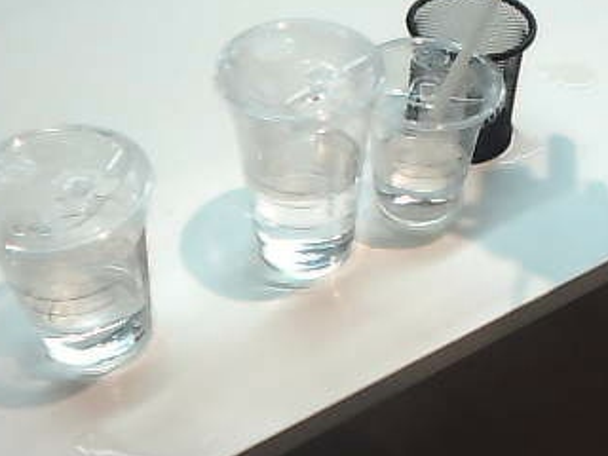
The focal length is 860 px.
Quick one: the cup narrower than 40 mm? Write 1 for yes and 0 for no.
0
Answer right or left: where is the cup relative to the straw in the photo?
left
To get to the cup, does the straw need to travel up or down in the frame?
down
